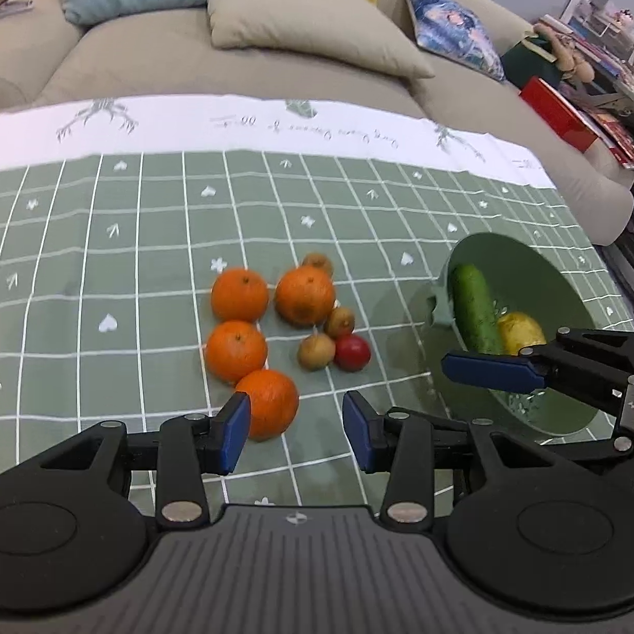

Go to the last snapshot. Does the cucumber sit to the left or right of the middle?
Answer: right
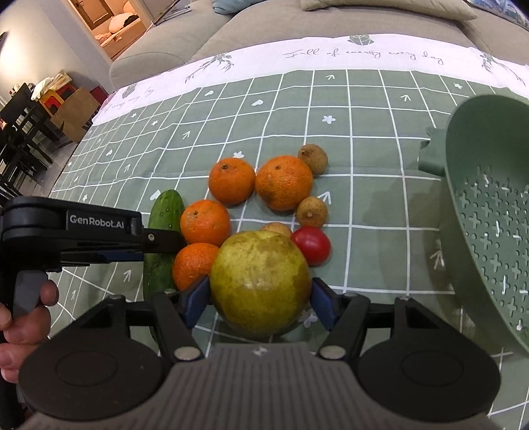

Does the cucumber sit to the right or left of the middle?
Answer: left
